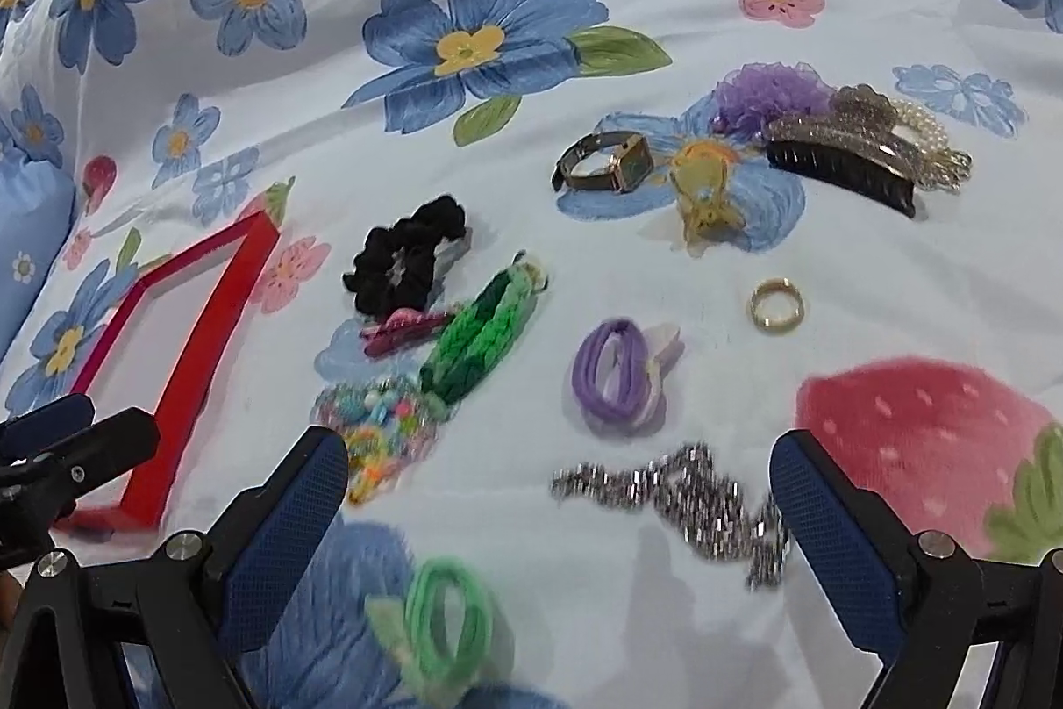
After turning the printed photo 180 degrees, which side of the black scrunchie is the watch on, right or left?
left
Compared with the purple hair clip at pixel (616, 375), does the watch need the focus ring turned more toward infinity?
yes
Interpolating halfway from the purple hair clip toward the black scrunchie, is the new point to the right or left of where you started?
left
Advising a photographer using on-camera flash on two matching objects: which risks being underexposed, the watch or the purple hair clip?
the watch
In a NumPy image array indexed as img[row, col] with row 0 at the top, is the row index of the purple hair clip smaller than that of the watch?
no
